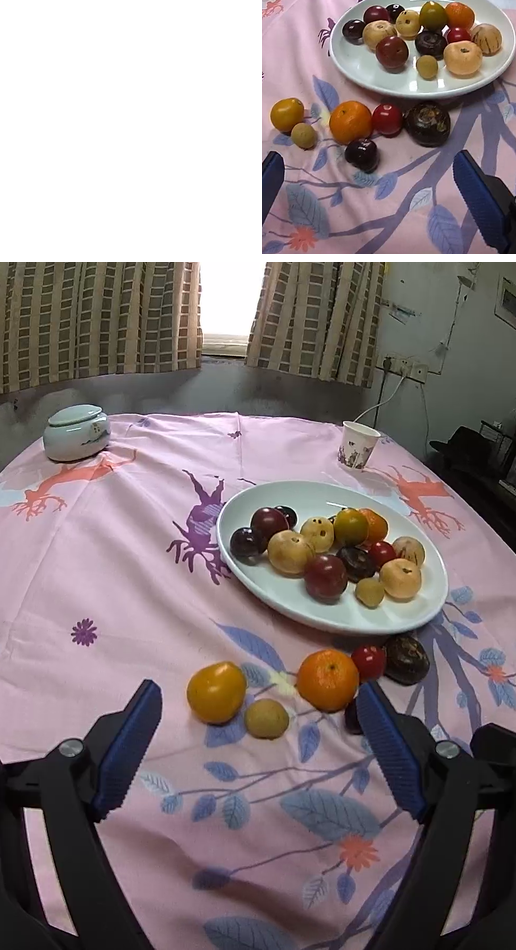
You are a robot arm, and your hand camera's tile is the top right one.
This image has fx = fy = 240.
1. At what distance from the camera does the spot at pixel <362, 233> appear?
Approx. 19.0 centimeters.
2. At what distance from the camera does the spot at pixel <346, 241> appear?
Approx. 18.7 centimeters.
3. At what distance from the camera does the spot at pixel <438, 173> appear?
Approx. 21.6 centimeters.
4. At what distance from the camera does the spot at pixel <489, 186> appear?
Approx. 9.0 centimeters.
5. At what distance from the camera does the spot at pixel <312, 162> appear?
Approx. 23.8 centimeters.
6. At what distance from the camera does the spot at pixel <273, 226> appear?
Approx. 19.3 centimeters.
